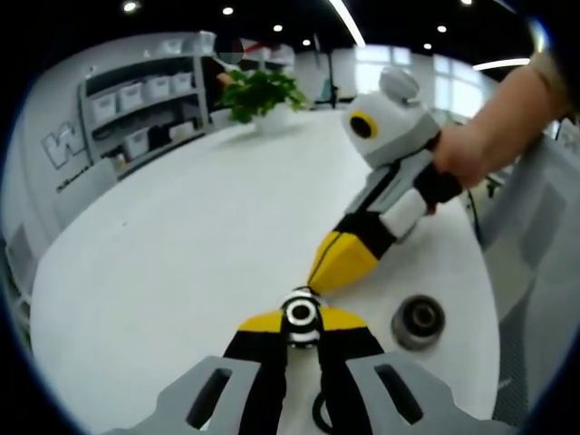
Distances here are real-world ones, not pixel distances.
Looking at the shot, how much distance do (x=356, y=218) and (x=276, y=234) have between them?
110 millimetres

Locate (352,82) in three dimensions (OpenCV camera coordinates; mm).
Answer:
(1322, -3386, 3652)

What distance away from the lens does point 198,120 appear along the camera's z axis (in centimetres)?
221.2

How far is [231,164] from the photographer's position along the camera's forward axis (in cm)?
45.7

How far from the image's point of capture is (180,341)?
11.8 centimetres

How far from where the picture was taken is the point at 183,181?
409mm

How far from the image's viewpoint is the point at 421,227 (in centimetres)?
20.5

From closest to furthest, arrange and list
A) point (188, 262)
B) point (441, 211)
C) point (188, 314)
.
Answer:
point (188, 314) → point (188, 262) → point (441, 211)

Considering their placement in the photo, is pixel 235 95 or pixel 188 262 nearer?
pixel 188 262

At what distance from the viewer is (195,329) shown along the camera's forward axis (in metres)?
0.129

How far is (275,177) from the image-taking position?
1.164 feet

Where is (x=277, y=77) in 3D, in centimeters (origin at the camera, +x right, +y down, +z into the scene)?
(-7.5, -55.0, 57.9)

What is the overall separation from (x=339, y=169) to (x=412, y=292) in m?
0.272

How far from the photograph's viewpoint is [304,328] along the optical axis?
0.112 m

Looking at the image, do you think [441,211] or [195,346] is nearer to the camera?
[195,346]

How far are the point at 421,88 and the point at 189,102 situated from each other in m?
4.836

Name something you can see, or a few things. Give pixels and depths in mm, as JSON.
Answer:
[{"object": "wheel", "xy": [301, 311], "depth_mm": 124}]

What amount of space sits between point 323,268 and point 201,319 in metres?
0.114
